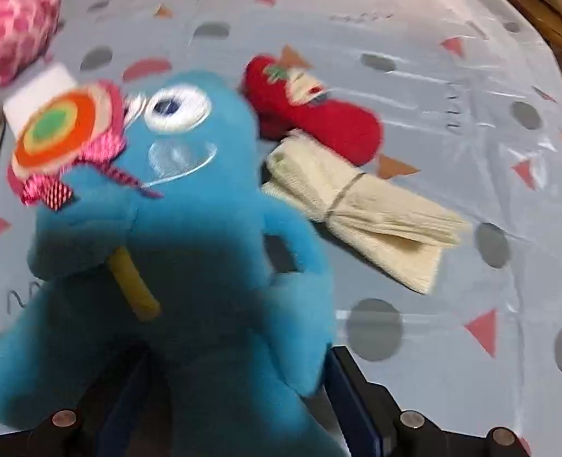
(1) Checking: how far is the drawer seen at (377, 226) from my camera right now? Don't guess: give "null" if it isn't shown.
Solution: null
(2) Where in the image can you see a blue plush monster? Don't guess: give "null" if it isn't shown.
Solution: (184, 262)
